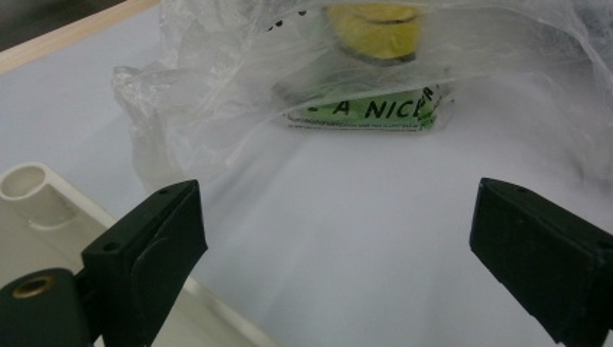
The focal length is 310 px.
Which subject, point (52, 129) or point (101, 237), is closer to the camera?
point (101, 237)

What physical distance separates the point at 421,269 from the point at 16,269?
22.6 cm

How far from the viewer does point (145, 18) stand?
1.120 feet

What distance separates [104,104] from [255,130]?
13.0 cm

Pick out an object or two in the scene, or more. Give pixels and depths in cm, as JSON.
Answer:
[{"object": "bag", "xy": [347, 80], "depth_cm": 24.8}]

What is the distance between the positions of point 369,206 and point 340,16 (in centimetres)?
14.2

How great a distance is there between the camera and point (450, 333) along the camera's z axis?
191 millimetres

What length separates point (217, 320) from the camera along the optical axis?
11.7 cm

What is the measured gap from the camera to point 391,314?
0.193 meters

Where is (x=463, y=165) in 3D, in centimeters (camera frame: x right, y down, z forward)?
(13.5, -0.7, 26.9)

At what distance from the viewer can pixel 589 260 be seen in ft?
0.197

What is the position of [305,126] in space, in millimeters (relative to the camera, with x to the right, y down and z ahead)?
(-1, -41, 272)

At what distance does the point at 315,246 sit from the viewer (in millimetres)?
213

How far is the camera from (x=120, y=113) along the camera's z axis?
0.857ft

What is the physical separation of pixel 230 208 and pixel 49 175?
10.8 centimetres

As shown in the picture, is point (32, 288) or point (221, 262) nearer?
point (32, 288)

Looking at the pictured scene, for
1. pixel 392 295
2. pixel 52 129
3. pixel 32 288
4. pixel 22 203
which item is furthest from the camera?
pixel 52 129

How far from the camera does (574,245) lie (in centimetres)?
6.3
